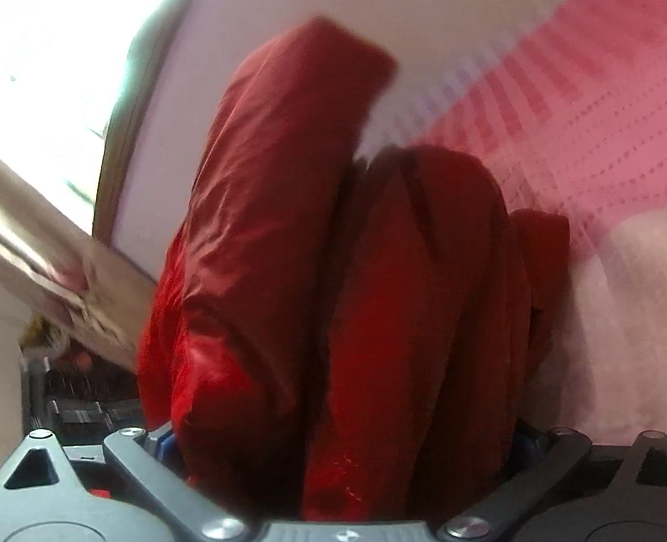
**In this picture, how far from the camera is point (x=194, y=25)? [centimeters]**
47.7 centimeters

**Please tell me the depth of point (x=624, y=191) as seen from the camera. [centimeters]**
14.8 centimeters

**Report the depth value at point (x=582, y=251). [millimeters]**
154 millimeters

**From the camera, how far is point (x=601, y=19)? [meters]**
0.240 meters

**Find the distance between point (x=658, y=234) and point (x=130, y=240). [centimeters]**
104.3 centimeters

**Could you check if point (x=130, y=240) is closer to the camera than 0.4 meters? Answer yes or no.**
no

